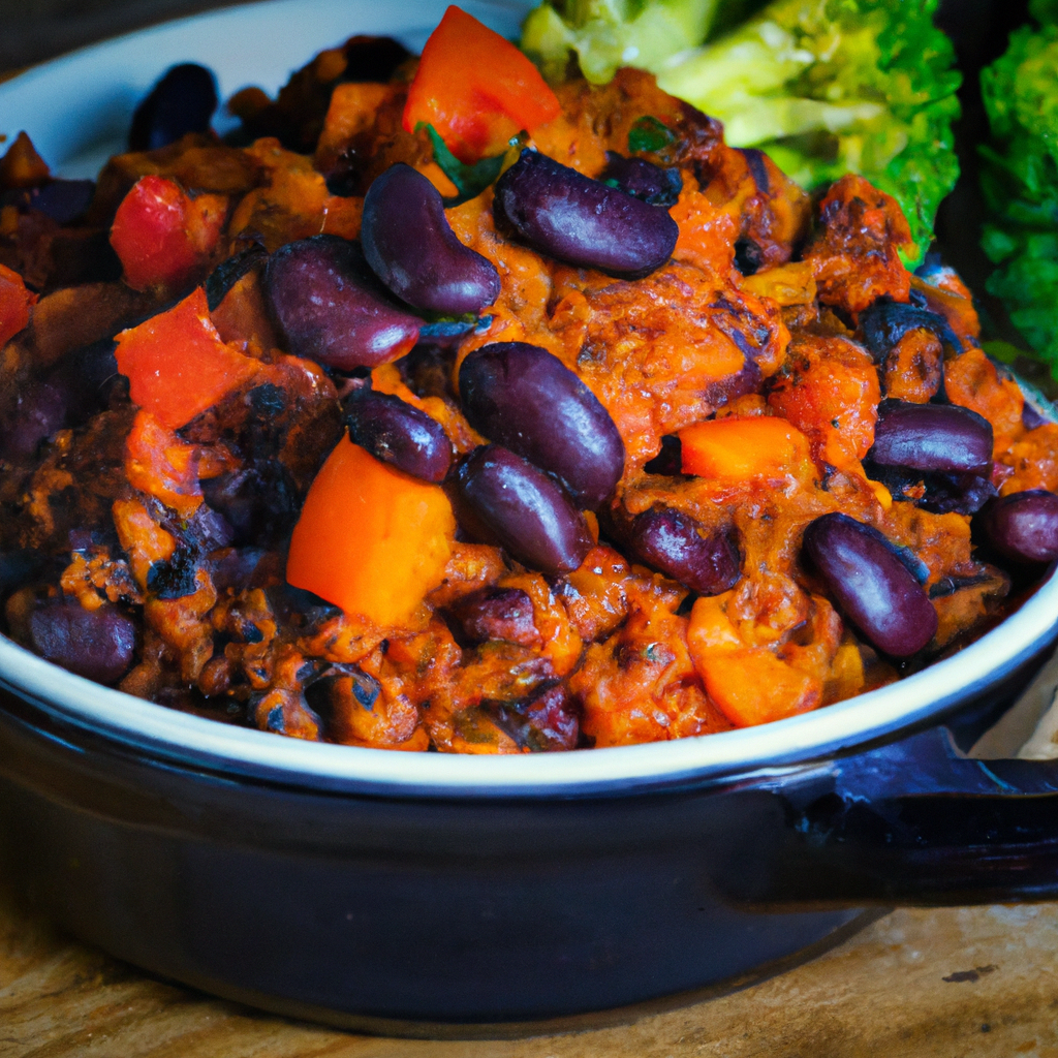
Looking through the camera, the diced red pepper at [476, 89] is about 16 cm away.
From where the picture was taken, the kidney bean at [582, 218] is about 14 cm away.
